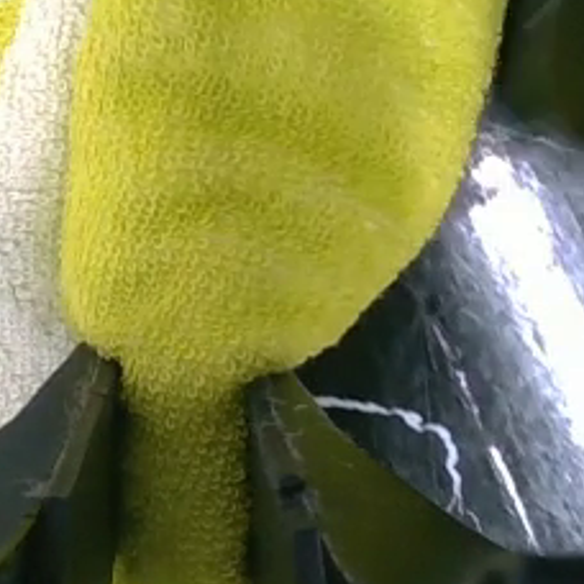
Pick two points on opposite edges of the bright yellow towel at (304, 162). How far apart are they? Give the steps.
Real size ~ 5.0 cm
Edges: (73, 113), (448, 193)
Size in the image = sqrt((448 - 73)**2 + (193 - 113)**2) = 383 px
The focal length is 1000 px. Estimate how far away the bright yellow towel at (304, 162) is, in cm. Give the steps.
Depth = focal length * real size / size in the image = 1000 * 5.0 / 383 = 13.1 cm
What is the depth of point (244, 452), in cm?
12.8
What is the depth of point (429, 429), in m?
0.150
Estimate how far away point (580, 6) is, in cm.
14.0
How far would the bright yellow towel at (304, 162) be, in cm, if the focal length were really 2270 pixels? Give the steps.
Depth = focal length * real size / size in the image = 2270 * 5.0 / 383 = 29.6 cm
